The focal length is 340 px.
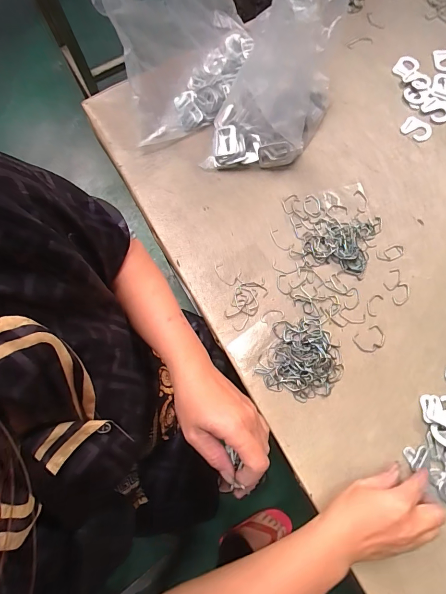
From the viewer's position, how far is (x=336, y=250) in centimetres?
49.6

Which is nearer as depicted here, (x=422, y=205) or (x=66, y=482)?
(x=66, y=482)

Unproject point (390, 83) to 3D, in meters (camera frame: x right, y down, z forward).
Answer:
(0.294, -0.375, 0.598)

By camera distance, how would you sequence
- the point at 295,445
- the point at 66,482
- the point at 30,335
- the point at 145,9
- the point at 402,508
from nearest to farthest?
1. the point at 30,335
2. the point at 66,482
3. the point at 402,508
4. the point at 295,445
5. the point at 145,9

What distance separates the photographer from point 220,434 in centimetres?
29.7

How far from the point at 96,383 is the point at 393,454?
1.210 feet

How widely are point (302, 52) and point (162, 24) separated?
231mm

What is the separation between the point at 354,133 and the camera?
567mm

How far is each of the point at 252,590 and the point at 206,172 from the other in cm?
53.2

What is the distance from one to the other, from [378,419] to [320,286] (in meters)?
0.19

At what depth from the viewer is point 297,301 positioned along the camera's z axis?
1.592 feet

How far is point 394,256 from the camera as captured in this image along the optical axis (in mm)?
500

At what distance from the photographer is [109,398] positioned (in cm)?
31.8

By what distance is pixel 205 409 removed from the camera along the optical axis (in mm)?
306

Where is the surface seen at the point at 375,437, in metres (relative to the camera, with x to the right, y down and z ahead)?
(0.193, 0.179, 0.429)

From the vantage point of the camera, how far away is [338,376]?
17.75 inches

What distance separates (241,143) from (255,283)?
0.24 m

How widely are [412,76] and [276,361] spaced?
0.56 metres

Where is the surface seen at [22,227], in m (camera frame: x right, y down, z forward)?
(-0.127, -0.044, 0.215)

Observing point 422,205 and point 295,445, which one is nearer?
point 295,445

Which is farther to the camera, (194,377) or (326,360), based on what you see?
(326,360)

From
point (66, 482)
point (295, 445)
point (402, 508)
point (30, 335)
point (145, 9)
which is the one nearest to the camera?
point (30, 335)

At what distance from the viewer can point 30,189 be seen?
23.3 centimetres
